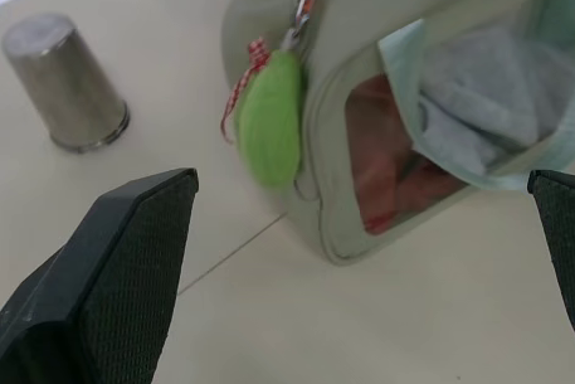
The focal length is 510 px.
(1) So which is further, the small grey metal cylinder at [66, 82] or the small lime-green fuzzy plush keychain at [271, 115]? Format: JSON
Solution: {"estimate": "small grey metal cylinder"}
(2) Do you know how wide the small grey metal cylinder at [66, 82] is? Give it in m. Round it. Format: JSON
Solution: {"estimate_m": 0.05}
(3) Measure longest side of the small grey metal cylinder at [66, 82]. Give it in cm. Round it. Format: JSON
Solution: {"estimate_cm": 10}
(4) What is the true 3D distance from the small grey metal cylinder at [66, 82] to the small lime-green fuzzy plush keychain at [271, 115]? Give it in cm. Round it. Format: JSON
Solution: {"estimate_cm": 22}
